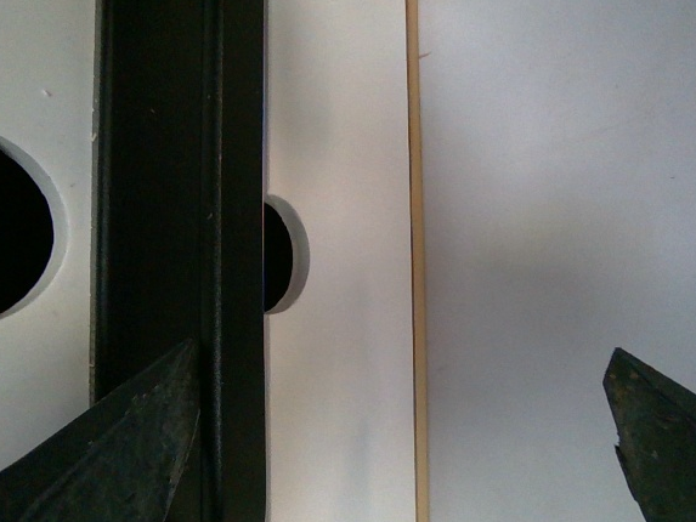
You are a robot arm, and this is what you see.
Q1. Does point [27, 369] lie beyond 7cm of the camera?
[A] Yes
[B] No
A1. A

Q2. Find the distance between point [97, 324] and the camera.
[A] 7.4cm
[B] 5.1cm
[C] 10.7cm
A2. C

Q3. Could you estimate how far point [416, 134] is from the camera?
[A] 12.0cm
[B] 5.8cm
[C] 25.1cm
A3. C

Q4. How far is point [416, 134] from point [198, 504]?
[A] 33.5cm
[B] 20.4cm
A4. B

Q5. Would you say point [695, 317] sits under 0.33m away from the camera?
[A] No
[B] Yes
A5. B

